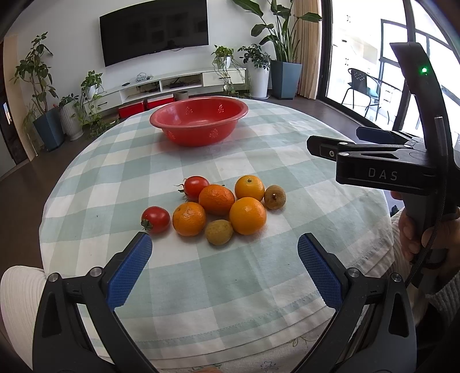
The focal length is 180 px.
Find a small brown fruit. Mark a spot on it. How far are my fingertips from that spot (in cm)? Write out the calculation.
Where the fingertips would meet: at (224, 230), depth ≈ 13.1 cm
Small brown fruit: at (218, 231), depth ≈ 16.5 cm
Forward = object depth − fingertip depth = 16.5 − 13.1 = 3.4 cm
Right of the fingertips ≈ -0.5 cm
Down from the fingertips ≈ 1.1 cm
Straight-line distance = √(forward² + right² + down²) = √(3.4² + (-0.5)² + 1.1²) = 3.6 cm
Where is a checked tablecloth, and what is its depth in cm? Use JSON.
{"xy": [259, 149], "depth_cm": 30.5}
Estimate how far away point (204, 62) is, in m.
1.896
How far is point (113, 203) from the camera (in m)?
0.220
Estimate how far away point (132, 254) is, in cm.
8.1
